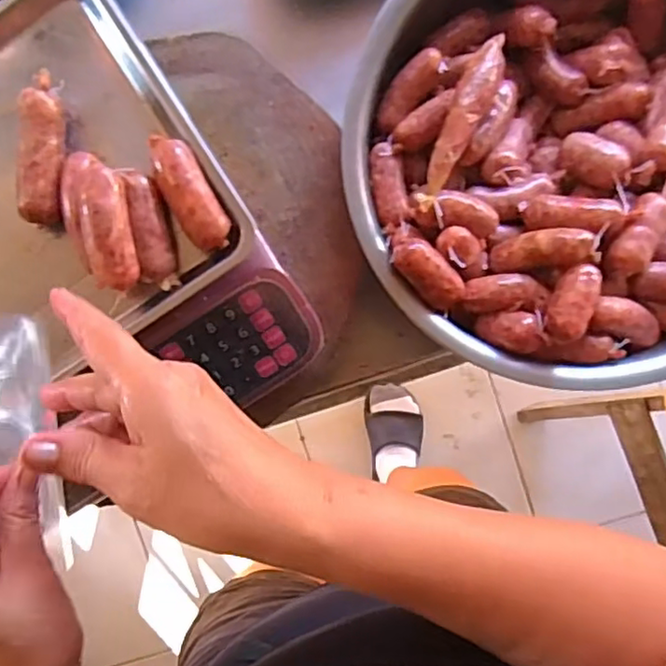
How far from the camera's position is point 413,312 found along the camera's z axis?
527 mm

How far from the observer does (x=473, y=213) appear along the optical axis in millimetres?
532

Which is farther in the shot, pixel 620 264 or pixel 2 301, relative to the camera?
pixel 620 264

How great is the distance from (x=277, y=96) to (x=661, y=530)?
945mm

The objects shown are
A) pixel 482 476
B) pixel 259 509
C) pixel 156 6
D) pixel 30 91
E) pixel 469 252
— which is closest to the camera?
pixel 259 509

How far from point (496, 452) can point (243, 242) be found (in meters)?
0.972

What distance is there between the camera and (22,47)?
1.473ft

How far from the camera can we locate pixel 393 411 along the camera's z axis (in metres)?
1.259

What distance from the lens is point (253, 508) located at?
0.825ft

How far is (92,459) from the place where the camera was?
0.857 ft

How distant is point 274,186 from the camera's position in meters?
0.557

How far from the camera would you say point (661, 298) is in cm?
54.3

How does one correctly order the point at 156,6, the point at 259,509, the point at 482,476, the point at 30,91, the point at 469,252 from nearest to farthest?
the point at 259,509 < the point at 30,91 < the point at 469,252 < the point at 156,6 < the point at 482,476

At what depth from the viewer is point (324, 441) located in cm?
127.2

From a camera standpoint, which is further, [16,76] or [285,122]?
[285,122]

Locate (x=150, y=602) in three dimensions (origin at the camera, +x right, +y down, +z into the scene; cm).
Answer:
(-38.3, 56.7, 124.7)

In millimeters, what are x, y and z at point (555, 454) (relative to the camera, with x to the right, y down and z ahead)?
(405, 233, 1212)

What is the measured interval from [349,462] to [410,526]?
39.60 inches

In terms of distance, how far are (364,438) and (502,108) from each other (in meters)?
0.809

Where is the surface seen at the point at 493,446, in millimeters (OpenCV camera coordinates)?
(311, 231, 1279)

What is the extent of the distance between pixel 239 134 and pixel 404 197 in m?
0.150

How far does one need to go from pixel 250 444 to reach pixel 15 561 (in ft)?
0.421

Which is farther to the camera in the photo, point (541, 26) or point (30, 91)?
point (541, 26)
